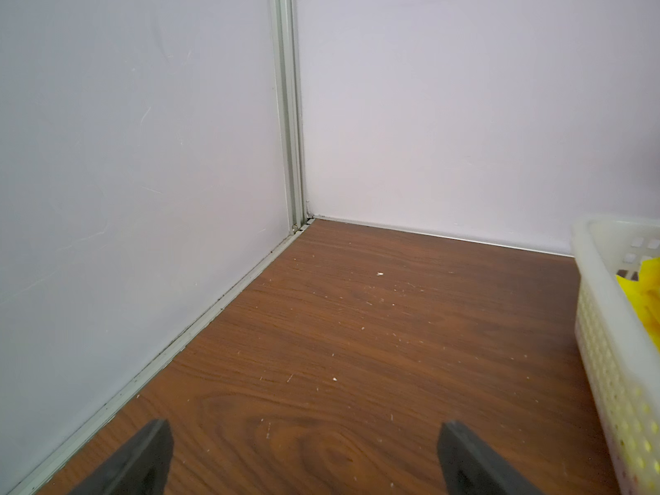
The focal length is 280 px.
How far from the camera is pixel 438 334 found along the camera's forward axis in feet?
0.985

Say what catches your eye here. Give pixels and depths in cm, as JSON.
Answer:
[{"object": "basket", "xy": [613, 385], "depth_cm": 19.7}]

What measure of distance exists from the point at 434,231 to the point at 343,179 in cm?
18.9

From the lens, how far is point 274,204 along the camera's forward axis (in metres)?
0.502

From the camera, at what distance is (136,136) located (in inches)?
10.65

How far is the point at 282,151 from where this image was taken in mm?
499

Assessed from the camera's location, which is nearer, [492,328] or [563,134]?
[492,328]

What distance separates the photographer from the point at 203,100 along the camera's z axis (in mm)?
339

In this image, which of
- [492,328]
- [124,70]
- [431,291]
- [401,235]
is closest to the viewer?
[124,70]

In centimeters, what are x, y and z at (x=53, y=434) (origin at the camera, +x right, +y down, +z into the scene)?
(-25.5, 16.0, 22.3)

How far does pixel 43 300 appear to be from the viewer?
21.1 centimetres

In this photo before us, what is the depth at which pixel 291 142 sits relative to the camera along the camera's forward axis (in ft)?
1.687

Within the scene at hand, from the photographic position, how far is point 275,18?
43.2 centimetres

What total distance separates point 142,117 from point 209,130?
0.089 metres

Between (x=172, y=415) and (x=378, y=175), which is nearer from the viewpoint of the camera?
(x=172, y=415)

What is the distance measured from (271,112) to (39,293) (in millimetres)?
374

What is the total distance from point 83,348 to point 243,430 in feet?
0.580

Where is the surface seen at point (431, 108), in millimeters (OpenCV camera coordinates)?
(150, -194, 444)
